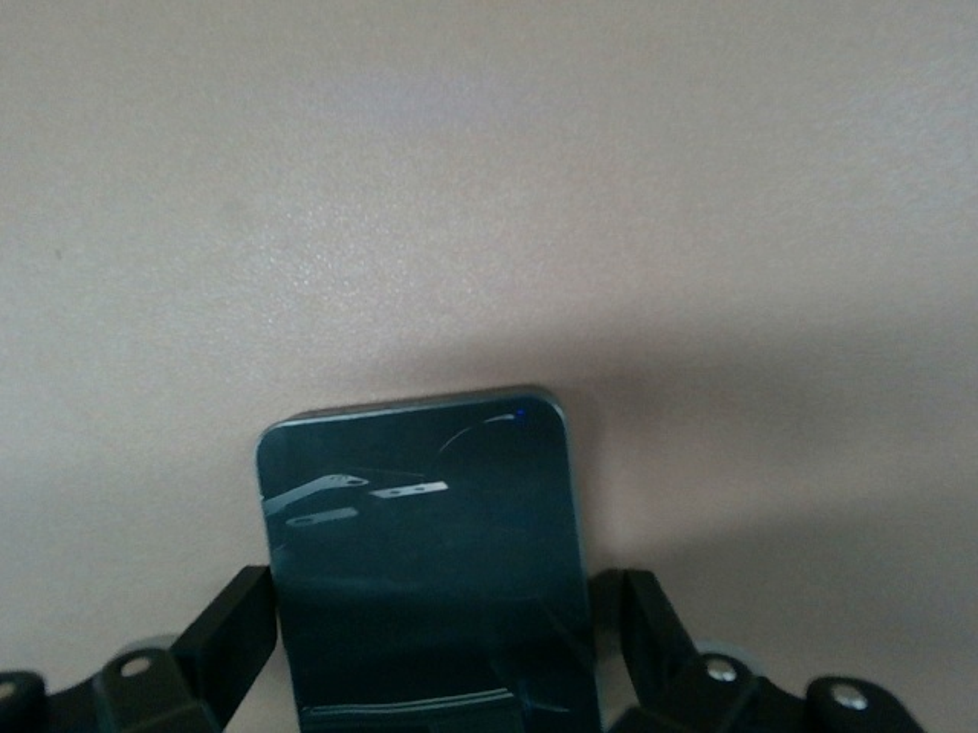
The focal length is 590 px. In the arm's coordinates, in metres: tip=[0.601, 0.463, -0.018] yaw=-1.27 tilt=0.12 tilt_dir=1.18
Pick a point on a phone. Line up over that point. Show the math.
Phone: pixel (430, 576)
Spot straight below the gripper: (453, 583)
Error right in the image ≈ -0.002 m
Error up in the image ≈ 0.012 m
Image right, in the arm's axes = (cos(yaw), sin(yaw)) = (cos(-1.27), sin(-1.27)) = (0.296, -0.955)
Image up, in the arm's axes = (-sin(yaw), cos(yaw)) = (0.955, 0.296)
Move = error right · image right + error up · image up = -0.002 · (0.296, -0.955) + 0.012 · (0.955, 0.296) = (0.011, 0.005) m
Goal = tip + move = (0.601, 0.463) + (0.011, 0.005) = (0.612, 0.468) m
Distance to move = √(0.011² + 0.005²) = 0.012 m
Lined up before the move (within 0.02 m)? 0.012 < 0.02, so yes
